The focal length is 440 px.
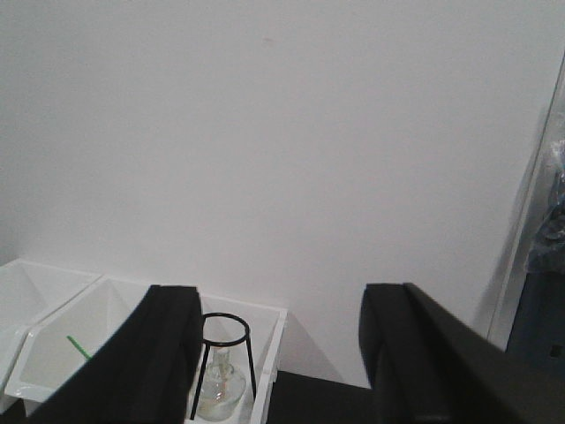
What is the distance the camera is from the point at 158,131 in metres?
0.684

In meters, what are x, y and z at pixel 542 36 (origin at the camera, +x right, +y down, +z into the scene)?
(0.349, -0.220, 0.593)

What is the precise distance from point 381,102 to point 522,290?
346 millimetres

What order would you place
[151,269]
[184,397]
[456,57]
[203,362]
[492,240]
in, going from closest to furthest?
1. [184,397]
2. [203,362]
3. [456,57]
4. [492,240]
5. [151,269]

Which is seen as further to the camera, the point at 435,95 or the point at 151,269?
the point at 151,269

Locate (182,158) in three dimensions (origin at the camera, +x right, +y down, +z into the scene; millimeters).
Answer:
(-159, -65, 688)

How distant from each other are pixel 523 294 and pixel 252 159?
0.447 m

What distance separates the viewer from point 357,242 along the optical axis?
68.0 cm

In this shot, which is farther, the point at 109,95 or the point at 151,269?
the point at 151,269

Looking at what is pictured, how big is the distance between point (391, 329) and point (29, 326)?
0.607 m

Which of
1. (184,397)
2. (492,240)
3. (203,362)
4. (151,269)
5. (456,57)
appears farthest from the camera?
(151,269)

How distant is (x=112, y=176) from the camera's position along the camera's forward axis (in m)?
0.708

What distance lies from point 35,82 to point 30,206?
8.02 inches

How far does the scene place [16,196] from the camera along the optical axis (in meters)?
0.736

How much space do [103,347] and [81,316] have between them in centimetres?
64.7

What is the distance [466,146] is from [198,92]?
40.4 centimetres

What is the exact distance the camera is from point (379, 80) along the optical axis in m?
0.629

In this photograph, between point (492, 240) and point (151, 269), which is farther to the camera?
point (151, 269)

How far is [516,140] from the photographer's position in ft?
2.050

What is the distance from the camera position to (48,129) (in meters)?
0.706

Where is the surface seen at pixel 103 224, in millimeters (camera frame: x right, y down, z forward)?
(-298, 42, 727)

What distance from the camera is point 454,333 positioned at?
0.086m

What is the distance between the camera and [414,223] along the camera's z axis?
664mm
